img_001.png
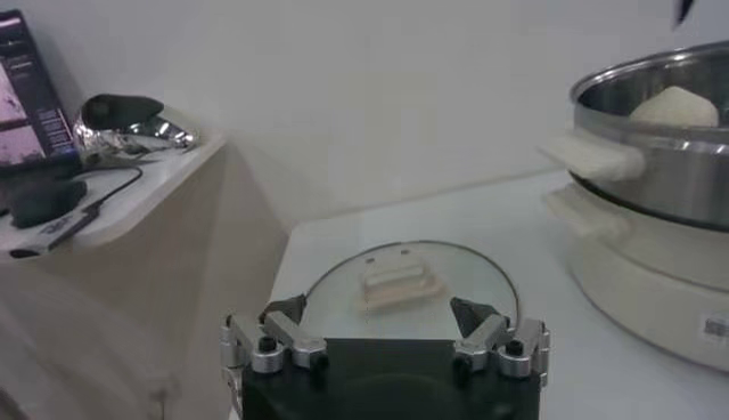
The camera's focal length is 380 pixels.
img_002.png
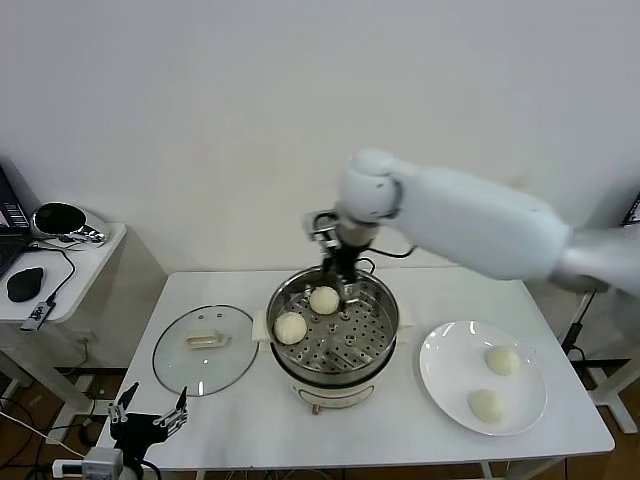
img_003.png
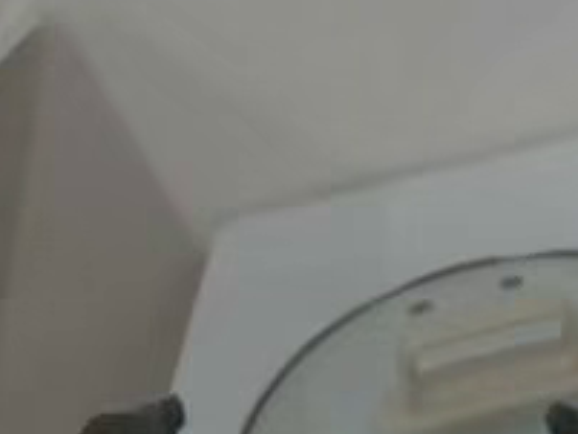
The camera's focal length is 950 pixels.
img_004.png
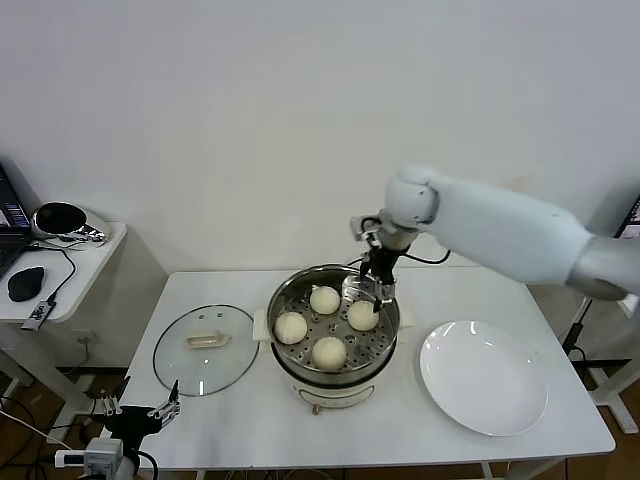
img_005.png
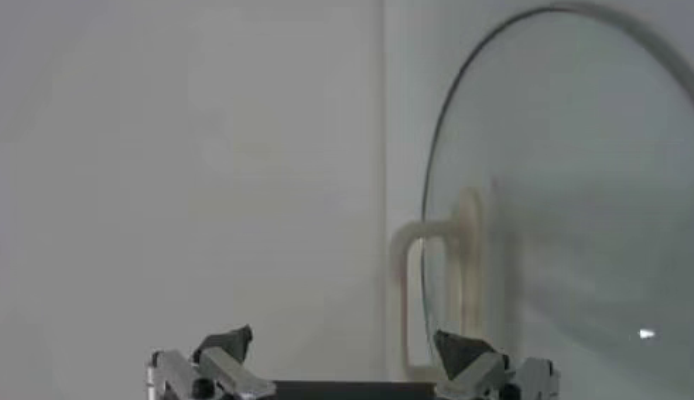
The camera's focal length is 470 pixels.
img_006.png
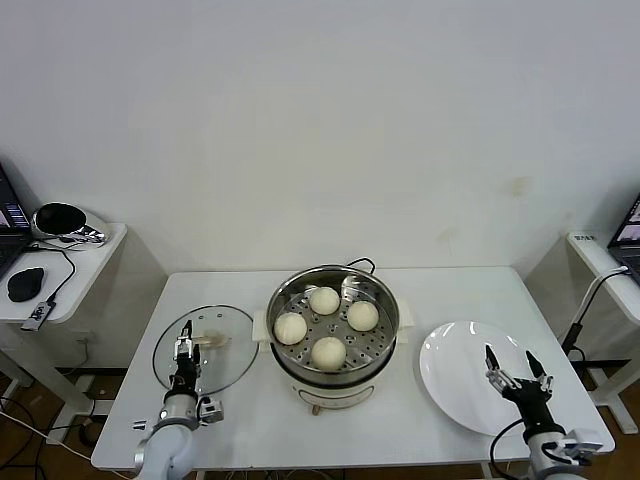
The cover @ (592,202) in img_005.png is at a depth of 18.7 cm.
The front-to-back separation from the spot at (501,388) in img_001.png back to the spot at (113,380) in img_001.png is 84.6 cm.
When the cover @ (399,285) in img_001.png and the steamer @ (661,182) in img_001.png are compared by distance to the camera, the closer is the steamer.
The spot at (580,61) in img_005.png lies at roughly 19.2 cm from the camera.
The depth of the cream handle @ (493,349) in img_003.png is 43.3 cm.
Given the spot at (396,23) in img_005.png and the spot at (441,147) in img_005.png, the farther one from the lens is the spot at (396,23) in img_005.png.
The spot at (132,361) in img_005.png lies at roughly 53.2 cm from the camera.
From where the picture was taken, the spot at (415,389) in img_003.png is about 44.4 cm away.
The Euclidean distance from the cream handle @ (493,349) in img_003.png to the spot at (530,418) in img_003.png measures 4.9 cm.
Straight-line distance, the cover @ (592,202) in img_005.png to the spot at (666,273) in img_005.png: 4.1 cm.
